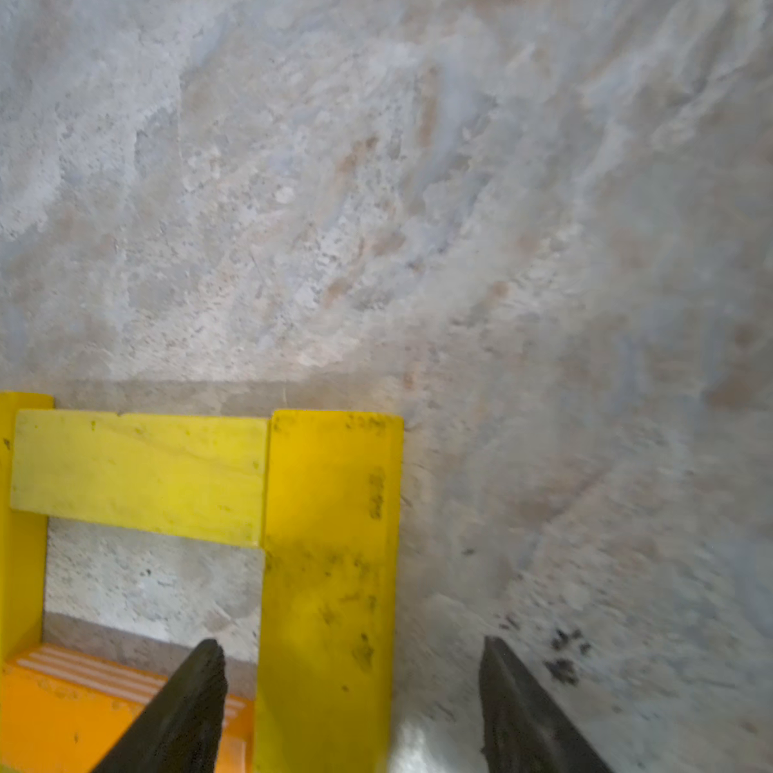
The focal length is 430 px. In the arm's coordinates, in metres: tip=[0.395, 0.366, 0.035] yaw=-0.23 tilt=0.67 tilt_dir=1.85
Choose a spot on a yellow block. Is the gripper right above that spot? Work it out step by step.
Yellow block: pixel (329, 555)
Going straight down, the gripper lands at: (351, 652)
Gap right in the image: about -0.006 m
Gap up in the image: about 0.019 m
Image right, in the arm's axes = (cos(yaw), sin(yaw)) = (cos(-0.23), sin(-0.23)) = (0.974, -0.228)
Image up, in the arm's axes = (-sin(yaw), cos(yaw)) = (0.228, 0.974)
Move = gap right * image right + gap up * image up = -0.006 * (0.974, -0.228) + 0.019 * (0.228, 0.974) = (-0.002, 0.020) m
Target = tip + move = (0.395, 0.366) + (-0.002, 0.020) = (0.393, 0.386) m
Length of the move = sqrt((-0.002)^2 + 0.020^2) = 0.02010 m
Lined up (within 0.02 m)? 0.02010 >= 0.02, so no
